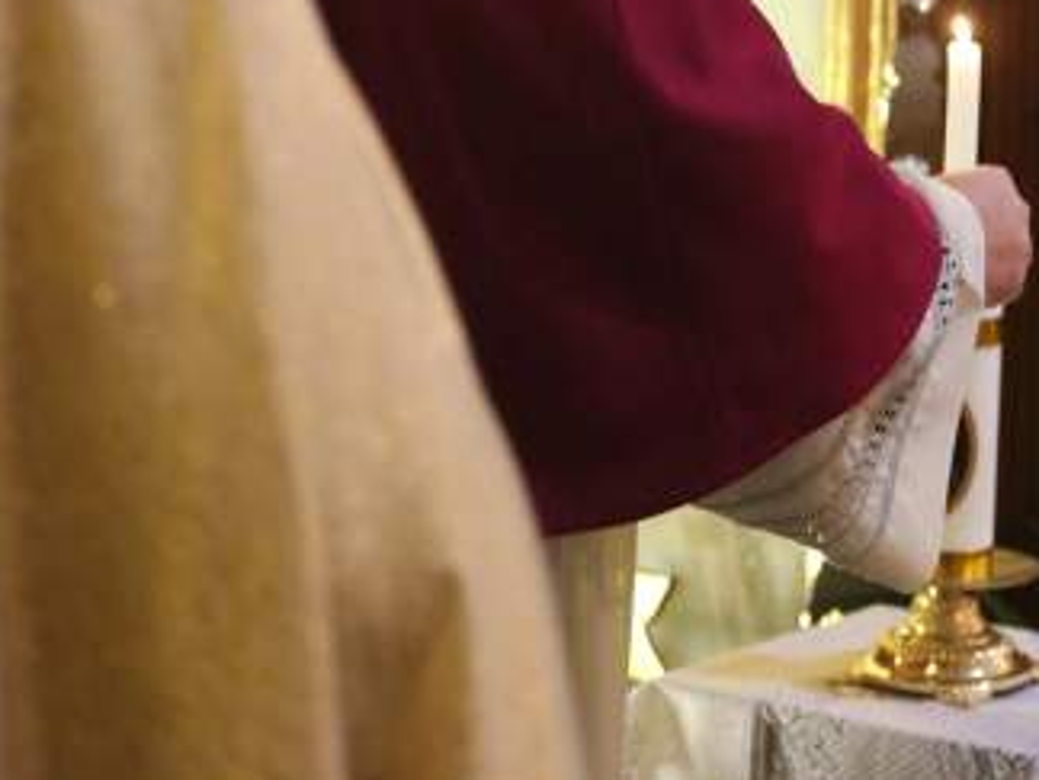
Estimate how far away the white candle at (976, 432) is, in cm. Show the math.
Edge pixels: (989, 312), (967, 554)
Actual size ≈ 18.8 cm
Size in pixels = √((989 - 967)² + (554 - 312)²) = 243 px
Focal length ≈ 3210 px
Distance = focal length × actual size / size in pixels = 3210 × 18.8 / 243 = 248.3 cm
